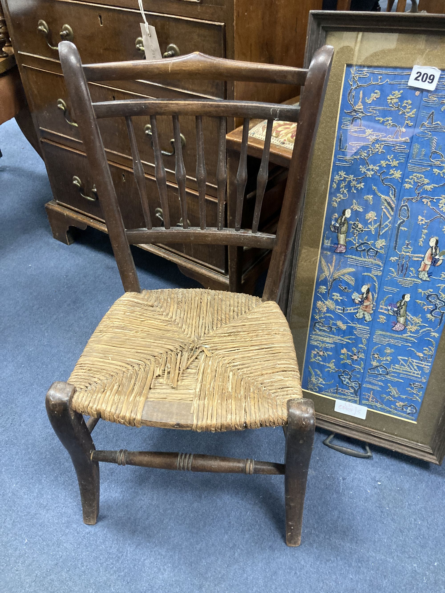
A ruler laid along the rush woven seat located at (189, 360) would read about 13.4 in.
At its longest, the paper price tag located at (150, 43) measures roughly 2.7 in.
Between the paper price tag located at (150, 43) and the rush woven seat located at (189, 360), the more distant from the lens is the paper price tag.
